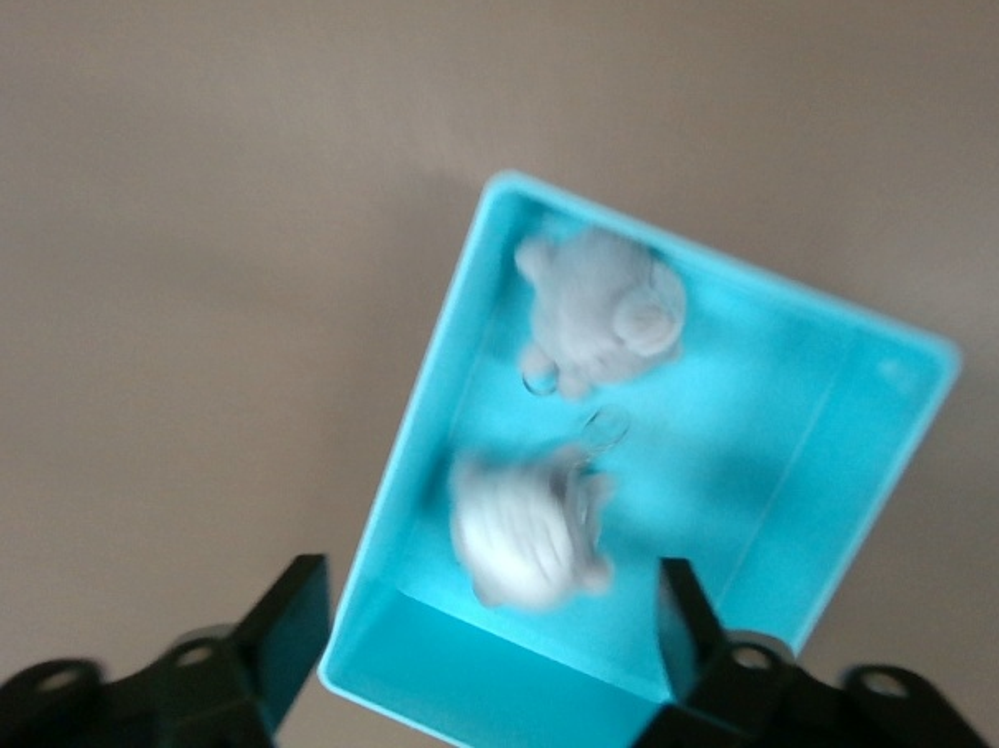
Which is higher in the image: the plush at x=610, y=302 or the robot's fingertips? the plush at x=610, y=302
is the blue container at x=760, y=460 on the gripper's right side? yes
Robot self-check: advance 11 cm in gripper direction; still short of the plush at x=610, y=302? yes
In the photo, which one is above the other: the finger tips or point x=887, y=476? point x=887, y=476
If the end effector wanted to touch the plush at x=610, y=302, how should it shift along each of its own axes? right by 5.2 cm, then up by 7.7 cm, then forward by 18.8 cm
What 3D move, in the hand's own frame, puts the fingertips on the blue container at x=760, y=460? right by 15.9 cm, then down by 2.6 cm, then forward by 25.1 cm
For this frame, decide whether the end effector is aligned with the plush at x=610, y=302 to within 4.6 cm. no
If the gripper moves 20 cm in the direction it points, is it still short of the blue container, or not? yes
